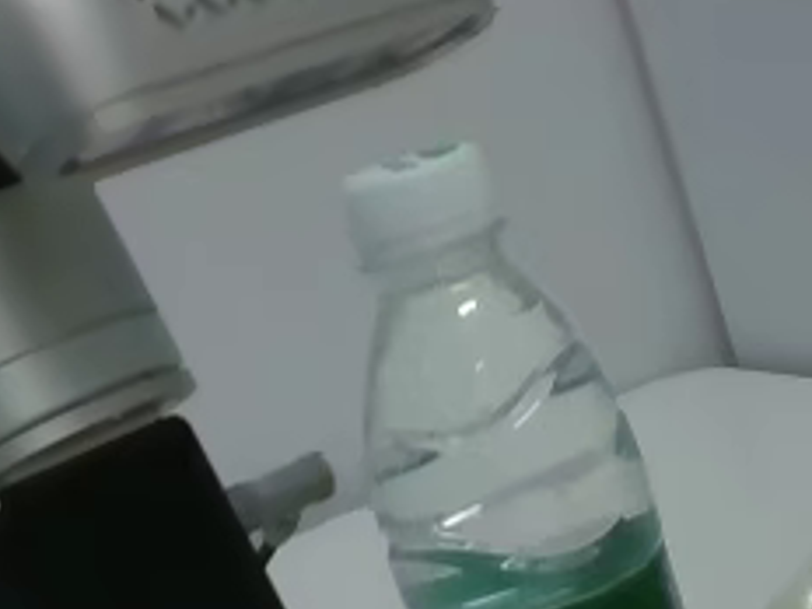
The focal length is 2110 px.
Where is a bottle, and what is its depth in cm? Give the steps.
Pixel: (502, 453)
Edges: (401, 586), (653, 511)
Size in the image = √((653 - 401)² + (586 - 511)²) = 263 px
Physical size ≈ 5.7 cm
Distance = focal length × physical size / size in the image = 2110 × 5.7 / 263 = 45.7 cm
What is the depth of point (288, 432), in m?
0.902
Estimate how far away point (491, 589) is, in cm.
44.9
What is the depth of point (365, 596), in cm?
78.2
